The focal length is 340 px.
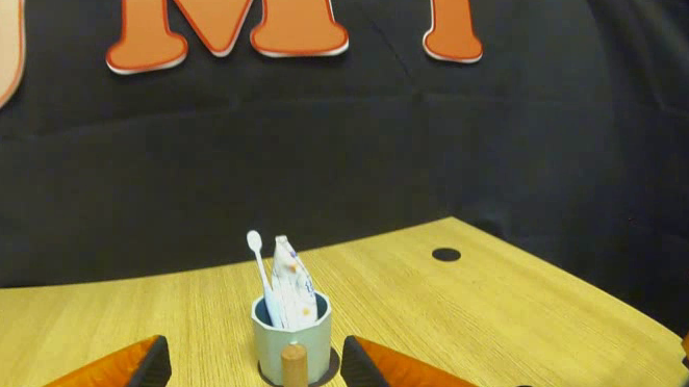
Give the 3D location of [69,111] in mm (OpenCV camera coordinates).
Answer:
(-360, -134, 323)

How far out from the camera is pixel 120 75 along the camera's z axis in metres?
0.337

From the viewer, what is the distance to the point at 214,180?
45.0 centimetres

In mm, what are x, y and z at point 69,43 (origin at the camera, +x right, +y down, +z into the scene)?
(-342, -240, 285)

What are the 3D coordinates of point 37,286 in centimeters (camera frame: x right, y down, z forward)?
(-53.1, 19.8, 38.4)

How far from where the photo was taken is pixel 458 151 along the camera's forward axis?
0.623m

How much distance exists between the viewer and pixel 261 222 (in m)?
0.507

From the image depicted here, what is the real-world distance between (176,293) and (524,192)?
2.472 feet

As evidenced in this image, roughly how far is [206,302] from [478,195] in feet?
1.942

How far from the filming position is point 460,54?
1.803 feet

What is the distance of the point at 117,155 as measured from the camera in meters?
0.376

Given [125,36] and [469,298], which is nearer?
[125,36]

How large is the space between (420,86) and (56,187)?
2.022 feet

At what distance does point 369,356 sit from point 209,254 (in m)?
0.442

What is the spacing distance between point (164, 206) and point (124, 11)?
0.327m

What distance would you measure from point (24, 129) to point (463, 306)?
68.7cm

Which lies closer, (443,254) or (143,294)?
(143,294)

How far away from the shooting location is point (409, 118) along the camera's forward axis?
547 mm

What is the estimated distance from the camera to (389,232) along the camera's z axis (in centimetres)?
62.8

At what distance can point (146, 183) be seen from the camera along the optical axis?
40.9 centimetres
